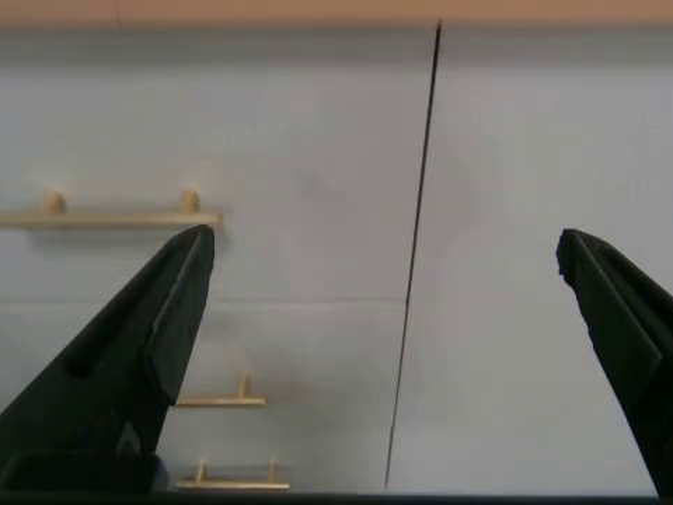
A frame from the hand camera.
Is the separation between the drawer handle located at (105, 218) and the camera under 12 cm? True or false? False
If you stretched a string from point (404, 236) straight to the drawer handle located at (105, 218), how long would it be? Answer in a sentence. The actual distance between point (404, 236) and the drawer handle located at (105, 218) is close to 19.2 cm.
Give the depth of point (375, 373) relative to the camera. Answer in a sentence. The photo places point (375, 373) at a depth of 46.8 cm.
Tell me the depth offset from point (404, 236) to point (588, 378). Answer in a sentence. Taking point (404, 236) as the reference, point (588, 378) is farther away by 14.7 cm.
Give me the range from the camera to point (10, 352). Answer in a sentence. Point (10, 352) lies at roughly 44.1 cm from the camera.
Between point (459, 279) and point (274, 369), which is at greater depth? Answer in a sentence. Of point (459, 279) and point (274, 369), the one farther from the camera is point (274, 369).
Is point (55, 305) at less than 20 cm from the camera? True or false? False
